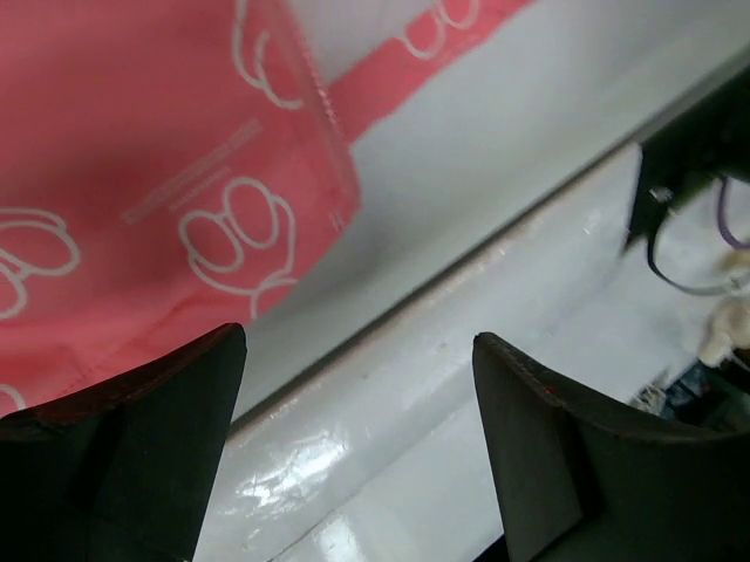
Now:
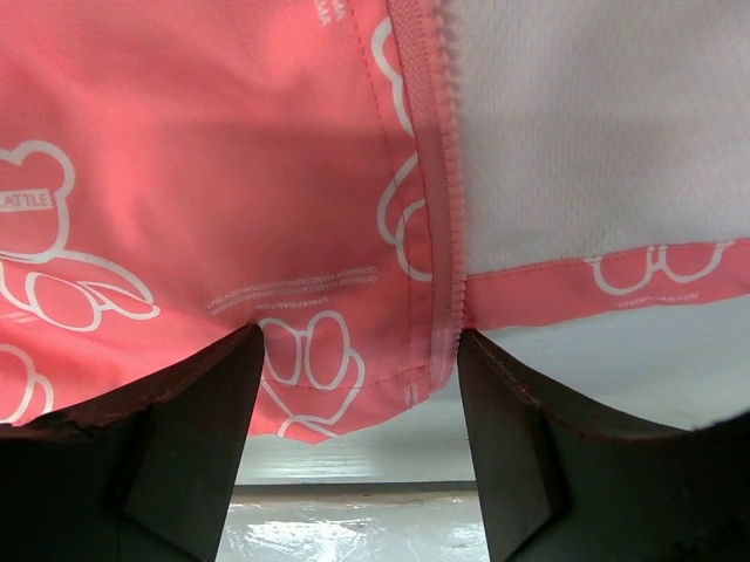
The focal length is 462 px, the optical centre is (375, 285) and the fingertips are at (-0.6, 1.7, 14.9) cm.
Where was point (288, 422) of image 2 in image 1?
[254, 299]
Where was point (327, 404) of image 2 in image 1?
[277, 256]
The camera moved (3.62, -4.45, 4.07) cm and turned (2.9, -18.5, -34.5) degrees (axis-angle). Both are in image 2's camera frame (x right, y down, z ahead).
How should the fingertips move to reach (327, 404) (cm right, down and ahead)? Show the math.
Same point in image 1: (277, 256)
Lens distortion: small
Without the rotation = (277, 256) rotated by (-2.9, 18.5, 34.5) degrees = (446, 272)
Shift in y = 272 - 404 = -132 px
Pixels from centre = 272 - 285 = -13 px
Depth = (focal length * move down - pixels from centre * move ahead) / shift = (462 * (-4.45) - (-13) * 4.07) / (-132) = (-2055.9 - (-52.91)) / (-132) = -2002.99 / (-132) = 15.2 cm
Right of the camera = (x - centre x) * depth / focal length = (327 - 375) * 15.2 / 462 = -1.6 cm
Down from the camera = (y - centre y) * depth / focal length = (404 - 285) * 15.2 / 462 = 3.9 cm
Offset = (right, down, depth) - fingertips = (-1.6, 3.9, 15.2) - (-0.6, 1.7, 14.9) = (-1.0, 2.2, 0.3) cm
Would the fingertips close on that exact spot? maybe
